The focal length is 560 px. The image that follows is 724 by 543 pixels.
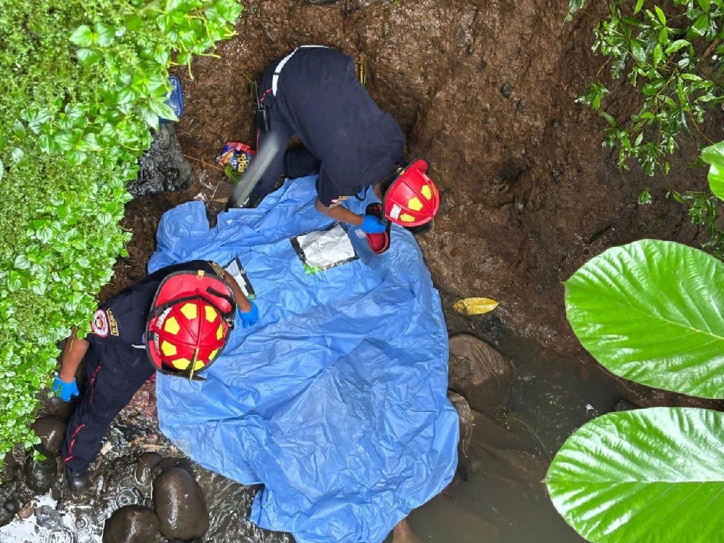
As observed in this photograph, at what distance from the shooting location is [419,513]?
3580 millimetres

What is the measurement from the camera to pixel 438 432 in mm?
3422

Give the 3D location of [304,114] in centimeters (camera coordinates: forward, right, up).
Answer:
(304, -32, 86)

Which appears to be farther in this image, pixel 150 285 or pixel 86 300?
pixel 150 285

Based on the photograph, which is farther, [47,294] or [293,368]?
[293,368]

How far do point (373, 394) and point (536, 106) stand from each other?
1950 millimetres

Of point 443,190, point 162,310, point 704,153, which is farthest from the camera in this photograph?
point 443,190

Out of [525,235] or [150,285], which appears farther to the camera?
[525,235]

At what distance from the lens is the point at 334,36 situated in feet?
10.7

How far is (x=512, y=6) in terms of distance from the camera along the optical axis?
3016 mm

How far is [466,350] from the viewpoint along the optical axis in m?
3.75

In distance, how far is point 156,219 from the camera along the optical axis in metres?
3.45

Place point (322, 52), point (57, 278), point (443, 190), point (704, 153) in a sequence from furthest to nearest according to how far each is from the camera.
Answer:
1. point (443, 190)
2. point (322, 52)
3. point (57, 278)
4. point (704, 153)

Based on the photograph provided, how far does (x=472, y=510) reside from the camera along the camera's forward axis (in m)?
3.53

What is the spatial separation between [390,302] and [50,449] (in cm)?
218

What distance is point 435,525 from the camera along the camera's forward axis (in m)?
3.54

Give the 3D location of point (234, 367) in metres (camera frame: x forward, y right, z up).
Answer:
(3.32, -0.76, -0.57)

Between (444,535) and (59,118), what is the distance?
10.4 feet

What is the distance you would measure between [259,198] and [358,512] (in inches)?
80.0

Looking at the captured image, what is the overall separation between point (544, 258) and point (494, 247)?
0.35 m

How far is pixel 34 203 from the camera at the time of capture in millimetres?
1822

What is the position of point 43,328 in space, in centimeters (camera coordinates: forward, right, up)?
(204, -117, -21)

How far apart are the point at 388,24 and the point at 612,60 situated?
1.23 meters
